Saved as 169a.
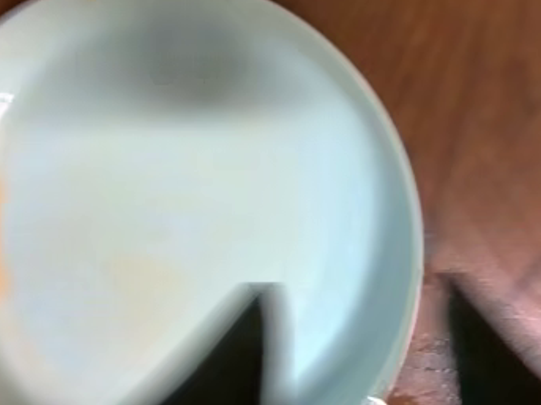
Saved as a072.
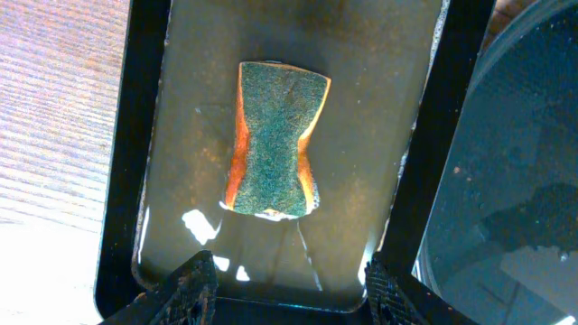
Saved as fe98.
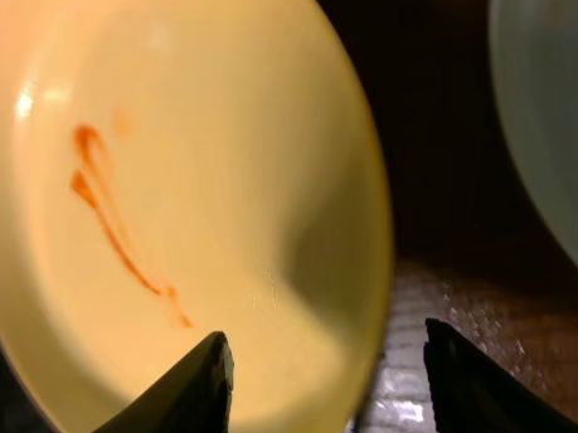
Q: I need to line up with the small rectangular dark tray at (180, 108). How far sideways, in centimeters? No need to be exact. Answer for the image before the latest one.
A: 7 cm left
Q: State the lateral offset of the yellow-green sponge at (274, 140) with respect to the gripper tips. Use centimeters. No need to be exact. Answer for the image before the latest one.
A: 1 cm left
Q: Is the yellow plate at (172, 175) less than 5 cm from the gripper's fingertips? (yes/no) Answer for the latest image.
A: no
